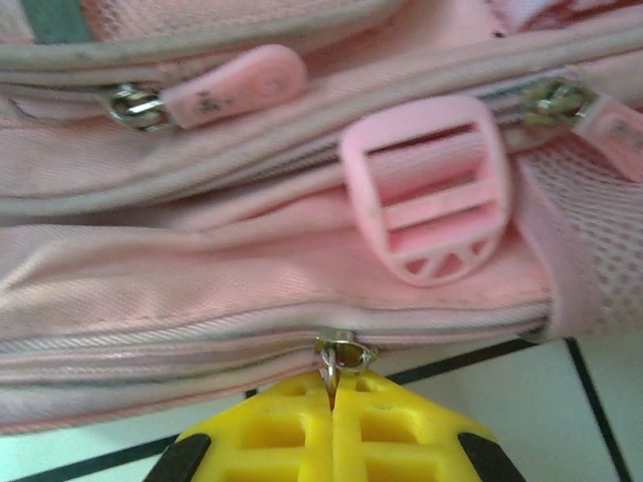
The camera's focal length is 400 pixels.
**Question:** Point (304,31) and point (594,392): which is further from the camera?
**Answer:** point (594,392)

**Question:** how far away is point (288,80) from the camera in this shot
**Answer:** 3.4 inches

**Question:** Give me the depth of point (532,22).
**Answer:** 3.7 inches

